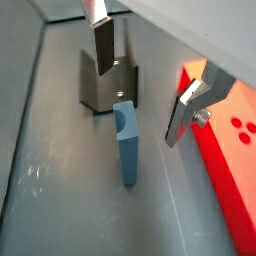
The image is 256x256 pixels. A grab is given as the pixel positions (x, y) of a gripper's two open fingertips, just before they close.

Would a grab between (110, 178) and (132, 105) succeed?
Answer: Yes

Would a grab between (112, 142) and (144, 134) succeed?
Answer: Yes

